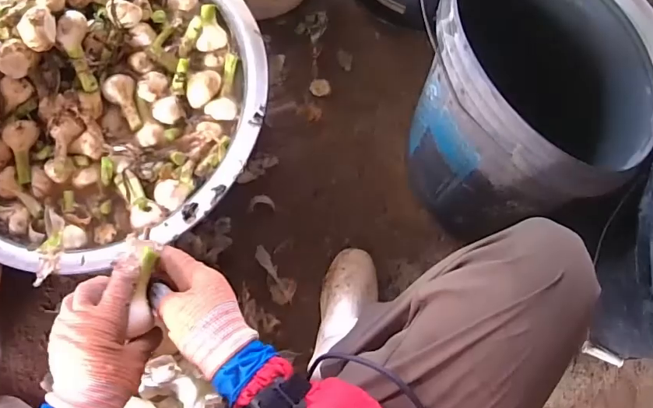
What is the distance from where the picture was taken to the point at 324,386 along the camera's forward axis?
38.4 cm

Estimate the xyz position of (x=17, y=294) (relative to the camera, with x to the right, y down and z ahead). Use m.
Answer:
(-0.456, 0.154, 0.609)

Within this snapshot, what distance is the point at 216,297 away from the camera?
0.382m

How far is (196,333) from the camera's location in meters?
0.361

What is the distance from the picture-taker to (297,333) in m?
0.705

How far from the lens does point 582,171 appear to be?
47.7 cm

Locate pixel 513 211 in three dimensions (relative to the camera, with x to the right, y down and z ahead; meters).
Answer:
(0.263, 0.016, 0.625)

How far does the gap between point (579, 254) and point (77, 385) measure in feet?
1.318

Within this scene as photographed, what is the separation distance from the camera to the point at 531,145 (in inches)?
18.57

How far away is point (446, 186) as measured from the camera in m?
0.682

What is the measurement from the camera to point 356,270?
27.99 inches

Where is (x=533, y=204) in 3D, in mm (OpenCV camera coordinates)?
(267, 8, 565)

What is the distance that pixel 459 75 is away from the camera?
1.642ft
